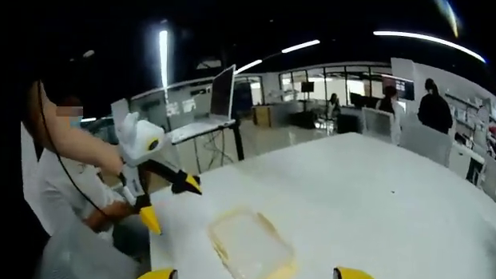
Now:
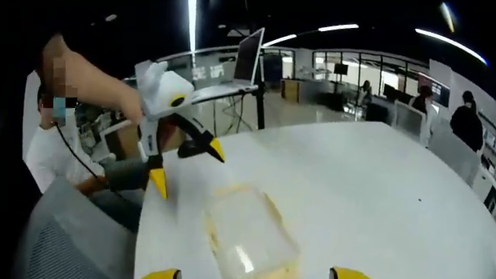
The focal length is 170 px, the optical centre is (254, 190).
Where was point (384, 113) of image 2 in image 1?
[354, 122]
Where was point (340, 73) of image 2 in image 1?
[307, 90]
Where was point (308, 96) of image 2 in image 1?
[279, 119]
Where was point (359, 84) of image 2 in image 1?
[327, 98]
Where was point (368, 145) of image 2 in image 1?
[340, 156]
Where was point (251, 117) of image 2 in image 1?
[231, 149]
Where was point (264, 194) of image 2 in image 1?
[257, 213]
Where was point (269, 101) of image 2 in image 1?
[243, 131]
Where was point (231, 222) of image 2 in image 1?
[234, 240]
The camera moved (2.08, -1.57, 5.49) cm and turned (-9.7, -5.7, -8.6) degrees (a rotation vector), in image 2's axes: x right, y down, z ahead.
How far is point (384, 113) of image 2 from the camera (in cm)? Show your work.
In image 1: (354, 122)
Lens distortion: too large to triangulate
Estimated depth ≈ 279.3 cm
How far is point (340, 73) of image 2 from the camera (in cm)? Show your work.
In image 1: (307, 90)
Lens distortion: too large to triangulate
Estimated depth ≈ 340.6 cm
